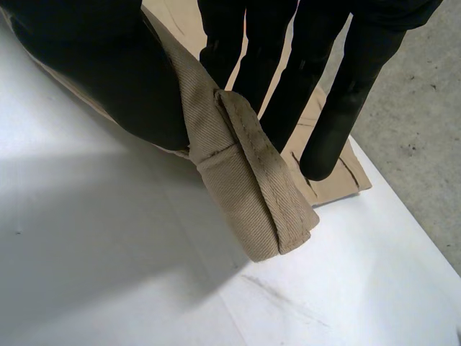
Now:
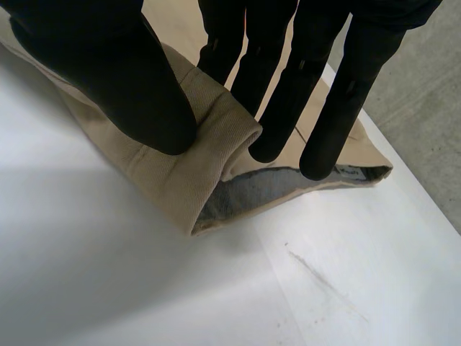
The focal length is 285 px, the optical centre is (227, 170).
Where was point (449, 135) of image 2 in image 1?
[386, 102]
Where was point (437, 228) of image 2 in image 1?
[379, 195]
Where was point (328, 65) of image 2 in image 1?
hidden
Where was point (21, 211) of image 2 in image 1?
out of view
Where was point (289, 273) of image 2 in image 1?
[243, 301]
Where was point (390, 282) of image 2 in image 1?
[343, 272]
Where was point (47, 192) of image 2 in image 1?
out of view
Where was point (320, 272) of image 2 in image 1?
[275, 288]
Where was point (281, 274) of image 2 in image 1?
[234, 305]
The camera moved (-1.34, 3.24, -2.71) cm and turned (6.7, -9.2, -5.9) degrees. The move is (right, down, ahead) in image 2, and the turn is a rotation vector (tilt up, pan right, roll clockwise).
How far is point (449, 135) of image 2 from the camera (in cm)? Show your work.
Match in image 1: (386, 102)
Lens distortion: small
Corrected for the turn = (386, 102) rotated by (-6.7, 9.2, 5.9) degrees = (454, 151)
Parallax in y = 151 - 135 = 16 px
Pixels from centre = 151 - 170 = -19 px
Depth = (focal length · move down - pixels from centre · move ahead) / parallax = (285 · 3.24 - (-19) · (-2.71)) / 16 = (923.4 - 51.49) / 16 = 871.91 / 16 = 54.5 cm
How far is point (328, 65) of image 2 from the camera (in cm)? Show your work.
Match in image 1: hidden, so can't triangulate
Depth by eye ≈ 73.1 cm
